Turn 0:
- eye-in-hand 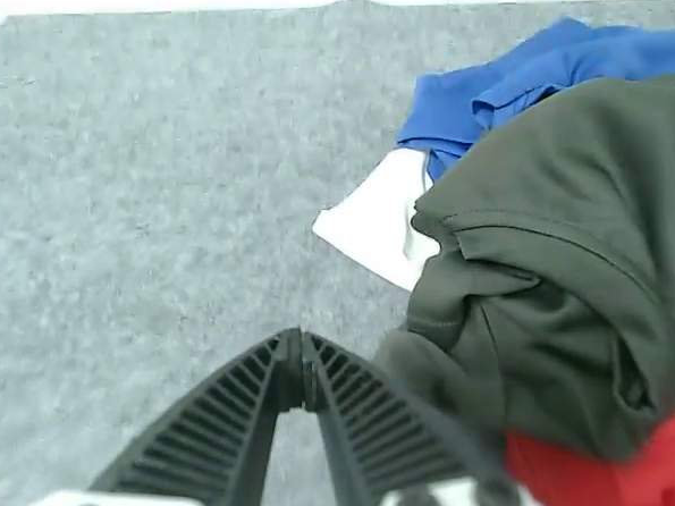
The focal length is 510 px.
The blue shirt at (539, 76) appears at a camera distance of 279 mm.
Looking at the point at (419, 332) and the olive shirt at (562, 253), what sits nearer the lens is the olive shirt at (562, 253).
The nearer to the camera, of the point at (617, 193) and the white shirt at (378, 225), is the point at (617, 193).
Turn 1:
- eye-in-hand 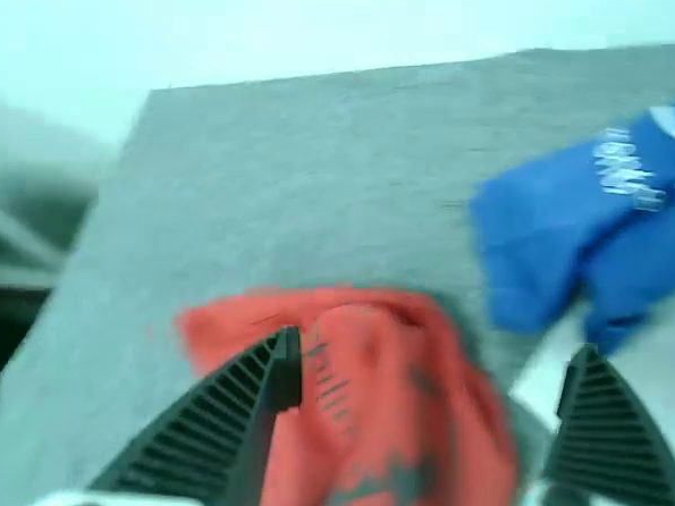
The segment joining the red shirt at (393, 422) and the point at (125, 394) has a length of 222 mm.
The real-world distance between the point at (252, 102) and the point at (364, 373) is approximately 299 mm.
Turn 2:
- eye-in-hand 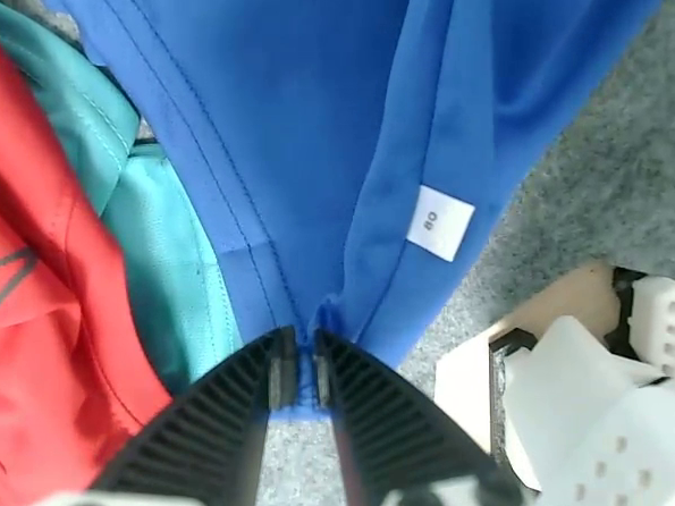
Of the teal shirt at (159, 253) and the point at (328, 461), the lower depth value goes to the teal shirt at (159, 253).
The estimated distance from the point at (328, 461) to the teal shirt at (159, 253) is 120 mm.
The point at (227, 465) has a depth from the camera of 87 mm.
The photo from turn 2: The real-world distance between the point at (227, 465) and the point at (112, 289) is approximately 93 mm.
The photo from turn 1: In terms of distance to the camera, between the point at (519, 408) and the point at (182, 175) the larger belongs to the point at (182, 175).
